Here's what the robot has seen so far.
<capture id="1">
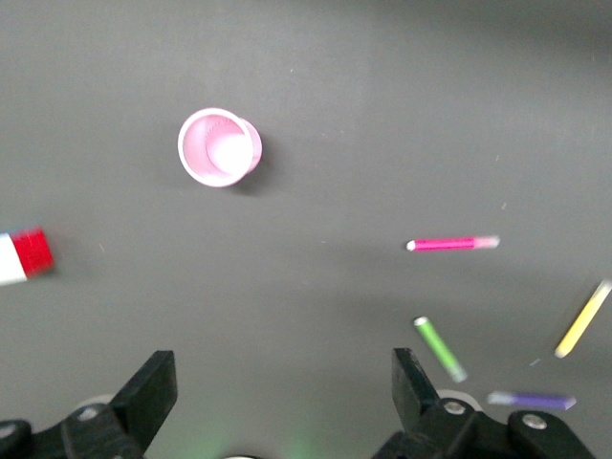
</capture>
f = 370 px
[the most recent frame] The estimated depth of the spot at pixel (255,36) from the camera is twenty inches.
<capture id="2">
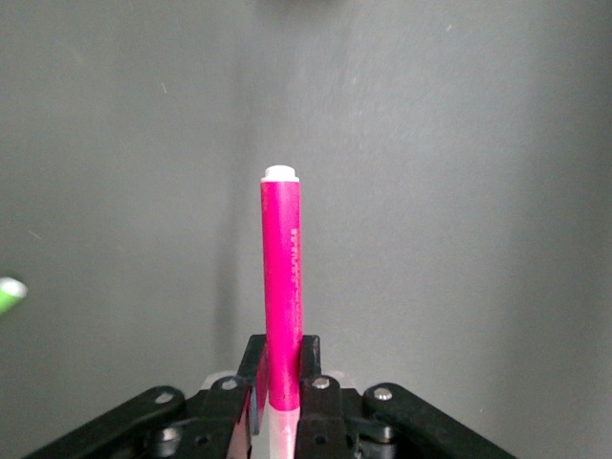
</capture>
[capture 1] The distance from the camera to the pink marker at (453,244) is twenty-two inches.
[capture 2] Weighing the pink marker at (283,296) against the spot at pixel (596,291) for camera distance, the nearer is the pink marker at (283,296).
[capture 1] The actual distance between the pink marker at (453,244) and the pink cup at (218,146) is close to fifteen inches.
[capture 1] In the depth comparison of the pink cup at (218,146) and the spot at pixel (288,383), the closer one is the pink cup at (218,146).
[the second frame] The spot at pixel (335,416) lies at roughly four inches from the camera.
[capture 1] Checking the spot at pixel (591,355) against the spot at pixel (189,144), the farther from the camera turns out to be the spot at pixel (591,355).
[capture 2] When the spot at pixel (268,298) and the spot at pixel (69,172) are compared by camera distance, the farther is the spot at pixel (69,172).
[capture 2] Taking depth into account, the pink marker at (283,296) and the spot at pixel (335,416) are two inches apart.
